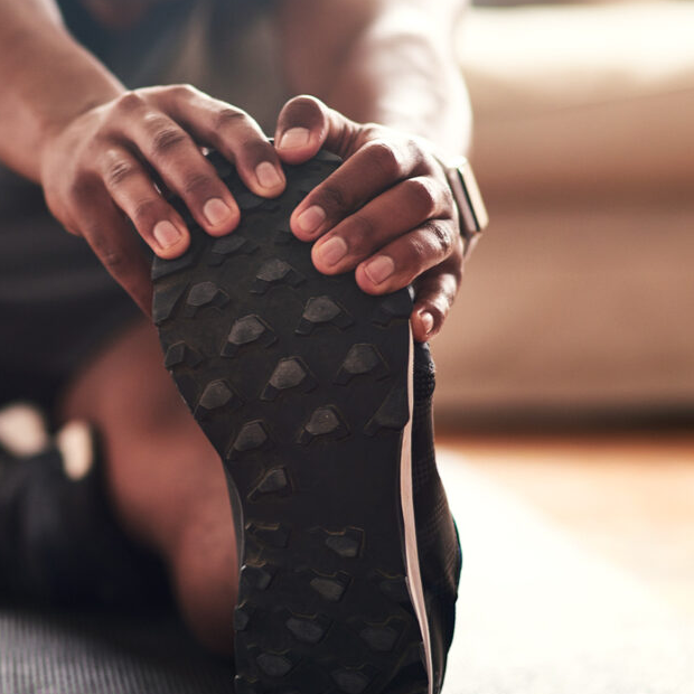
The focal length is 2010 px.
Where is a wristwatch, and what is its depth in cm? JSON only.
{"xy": [466, 198], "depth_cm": 94.0}
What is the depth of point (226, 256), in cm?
87.2
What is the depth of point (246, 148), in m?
0.876
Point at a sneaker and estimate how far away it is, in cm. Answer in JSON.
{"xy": [313, 486], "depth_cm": 87.4}
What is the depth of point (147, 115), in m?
0.896
